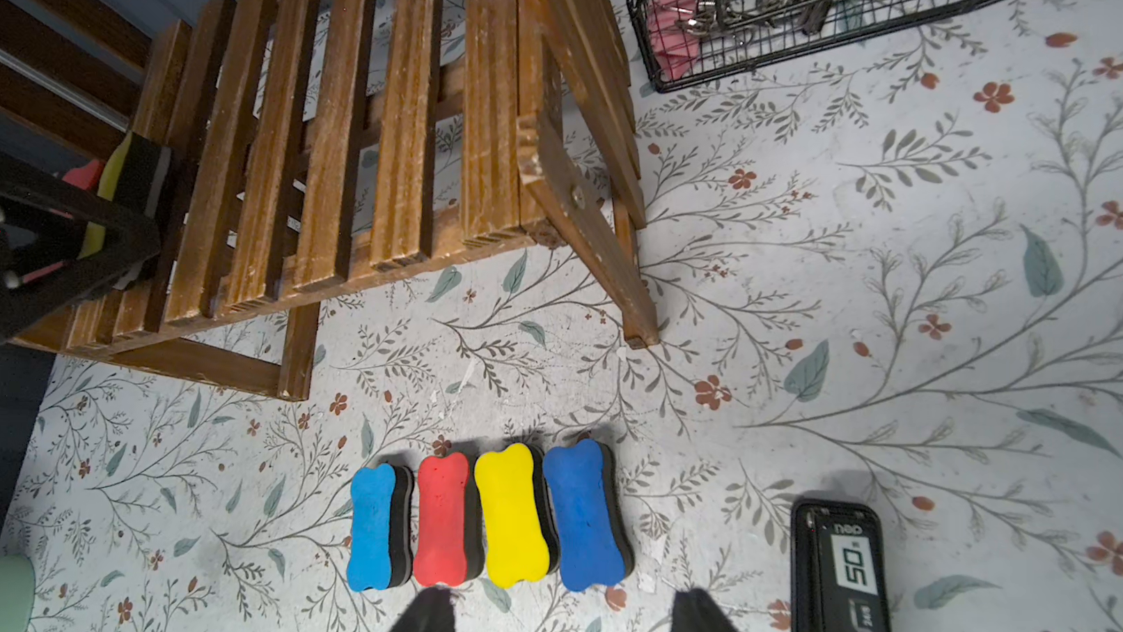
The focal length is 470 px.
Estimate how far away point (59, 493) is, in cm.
48.1
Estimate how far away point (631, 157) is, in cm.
30.3
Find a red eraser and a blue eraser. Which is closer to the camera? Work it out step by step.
Red eraser: pixel (450, 555), depth ≈ 27.7 cm
Blue eraser: pixel (594, 557), depth ≈ 24.4 cm
Depths: 24.4 < 27.7
Closer to the camera: blue eraser
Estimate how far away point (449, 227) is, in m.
0.180
